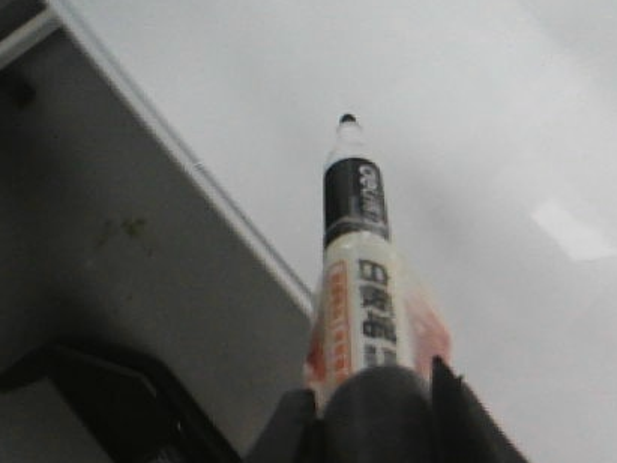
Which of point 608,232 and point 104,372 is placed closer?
point 608,232

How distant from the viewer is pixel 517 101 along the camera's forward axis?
302mm

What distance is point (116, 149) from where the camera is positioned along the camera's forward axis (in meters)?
1.188

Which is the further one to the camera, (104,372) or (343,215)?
(104,372)

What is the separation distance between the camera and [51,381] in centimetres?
95.7

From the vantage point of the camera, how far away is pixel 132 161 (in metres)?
1.184

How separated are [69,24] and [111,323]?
0.700m

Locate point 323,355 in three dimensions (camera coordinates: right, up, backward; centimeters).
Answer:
(0.2, -2.0, -12.0)

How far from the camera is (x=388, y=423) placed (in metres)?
0.098

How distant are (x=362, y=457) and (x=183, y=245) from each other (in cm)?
108.3

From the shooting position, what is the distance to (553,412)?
350mm

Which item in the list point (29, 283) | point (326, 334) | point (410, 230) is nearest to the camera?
point (326, 334)

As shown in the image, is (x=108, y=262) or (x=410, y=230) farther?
(x=108, y=262)

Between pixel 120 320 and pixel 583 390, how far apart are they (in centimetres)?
90.0

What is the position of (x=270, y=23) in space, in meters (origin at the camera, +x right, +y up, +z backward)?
(-0.019, 0.106, -0.382)

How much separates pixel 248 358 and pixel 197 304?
0.114m

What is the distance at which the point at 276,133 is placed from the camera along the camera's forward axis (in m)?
0.410

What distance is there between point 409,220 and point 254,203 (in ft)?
0.400

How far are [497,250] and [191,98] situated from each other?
217mm

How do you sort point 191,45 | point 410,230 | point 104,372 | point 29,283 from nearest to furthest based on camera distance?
point 410,230 < point 191,45 < point 104,372 < point 29,283

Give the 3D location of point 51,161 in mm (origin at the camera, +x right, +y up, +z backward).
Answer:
(-393, 107, -1184)

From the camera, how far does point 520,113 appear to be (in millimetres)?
303

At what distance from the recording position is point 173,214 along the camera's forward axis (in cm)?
116.6
